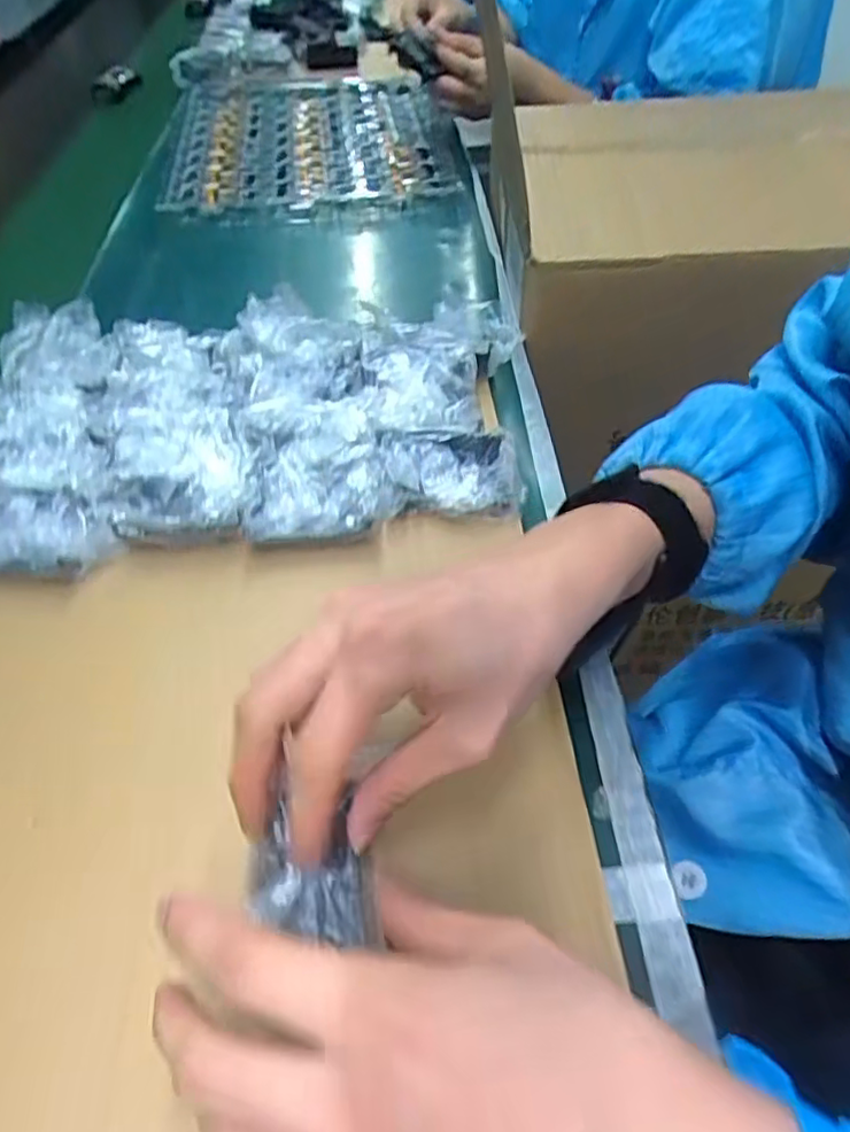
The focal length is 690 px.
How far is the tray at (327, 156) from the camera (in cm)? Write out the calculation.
Edge pixels: (171, 153), (454, 145)
Actual size ≈ 32.1 cm
Apparent size = √((454 - 171)² + (153 - 145)²) = 283 px
Depth = focal length · actual size / apparent size = 690 · 32.1 / 283 = 78.3 cm
